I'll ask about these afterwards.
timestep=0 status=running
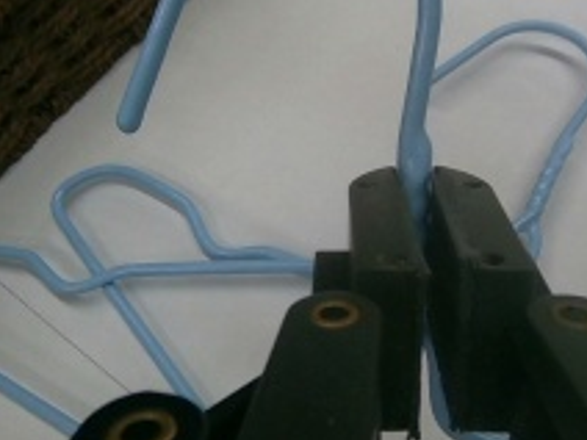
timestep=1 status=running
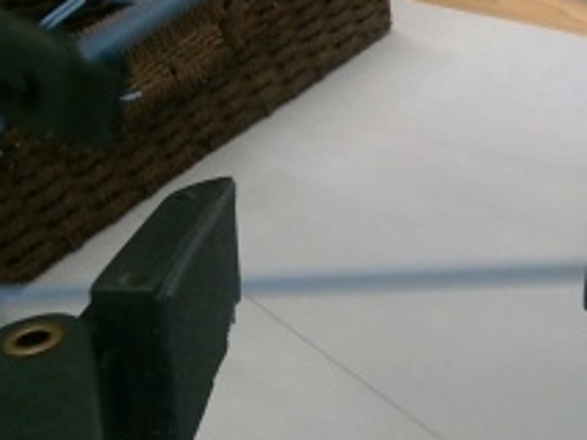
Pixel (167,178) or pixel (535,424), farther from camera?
Pixel (167,178)
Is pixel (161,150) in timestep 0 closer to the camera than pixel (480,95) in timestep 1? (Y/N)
Y
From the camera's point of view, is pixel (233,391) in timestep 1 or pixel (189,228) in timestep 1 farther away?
Pixel (233,391) in timestep 1
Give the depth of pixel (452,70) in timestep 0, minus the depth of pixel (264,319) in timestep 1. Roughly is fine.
-7 centimeters
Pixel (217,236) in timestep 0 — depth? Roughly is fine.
22 centimeters
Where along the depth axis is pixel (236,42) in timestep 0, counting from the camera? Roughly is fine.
26 centimeters
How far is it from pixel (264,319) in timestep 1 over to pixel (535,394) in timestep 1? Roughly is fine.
13 centimeters
